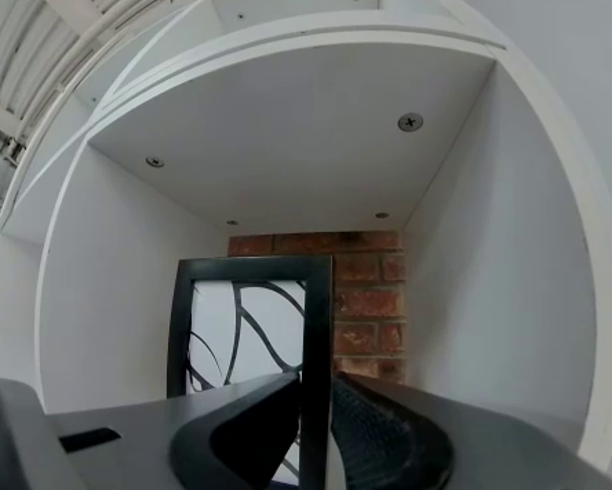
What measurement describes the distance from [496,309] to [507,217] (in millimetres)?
44

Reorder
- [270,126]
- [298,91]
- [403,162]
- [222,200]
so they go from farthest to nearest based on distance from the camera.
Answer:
1. [222,200]
2. [403,162]
3. [270,126]
4. [298,91]

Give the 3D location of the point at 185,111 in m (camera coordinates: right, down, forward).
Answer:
(-0.071, -0.080, 0.105)

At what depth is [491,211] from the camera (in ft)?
0.271

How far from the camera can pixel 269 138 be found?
0.430 ft

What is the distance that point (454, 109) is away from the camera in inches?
3.62

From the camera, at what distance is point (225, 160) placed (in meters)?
0.151

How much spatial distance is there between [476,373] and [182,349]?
0.615ft

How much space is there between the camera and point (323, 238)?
377 mm

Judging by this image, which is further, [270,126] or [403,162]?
[403,162]

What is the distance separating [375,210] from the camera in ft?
0.721

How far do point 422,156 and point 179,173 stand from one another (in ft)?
0.626

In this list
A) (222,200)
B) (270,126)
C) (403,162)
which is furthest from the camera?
(222,200)

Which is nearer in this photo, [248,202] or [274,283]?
[274,283]

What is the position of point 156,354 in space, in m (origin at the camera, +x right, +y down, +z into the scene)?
(-0.144, 0.099, 0.159)

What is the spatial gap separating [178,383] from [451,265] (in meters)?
0.213

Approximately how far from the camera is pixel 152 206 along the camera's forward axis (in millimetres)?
174

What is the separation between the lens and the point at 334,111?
10.9 centimetres

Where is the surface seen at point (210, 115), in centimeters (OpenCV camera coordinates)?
(-5.7, -7.8, 11.0)

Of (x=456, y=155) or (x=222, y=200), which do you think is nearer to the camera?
(x=456, y=155)

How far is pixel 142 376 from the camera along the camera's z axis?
137 millimetres

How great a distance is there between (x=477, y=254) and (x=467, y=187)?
4.1 cm

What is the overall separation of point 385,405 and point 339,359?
285 millimetres
